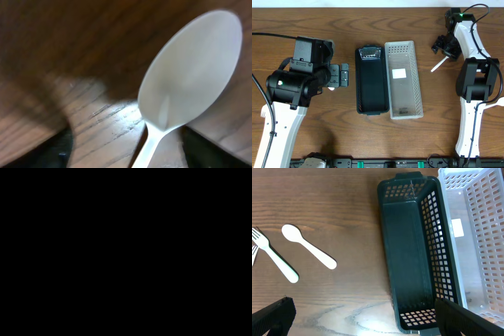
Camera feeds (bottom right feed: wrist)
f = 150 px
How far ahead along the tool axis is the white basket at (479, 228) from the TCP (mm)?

281 millimetres

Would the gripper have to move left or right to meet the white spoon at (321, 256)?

Left

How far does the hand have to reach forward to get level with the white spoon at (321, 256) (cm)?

24.7 centimetres

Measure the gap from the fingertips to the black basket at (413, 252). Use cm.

30.2 centimetres

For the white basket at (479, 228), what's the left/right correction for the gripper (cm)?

Right 28.0 centimetres

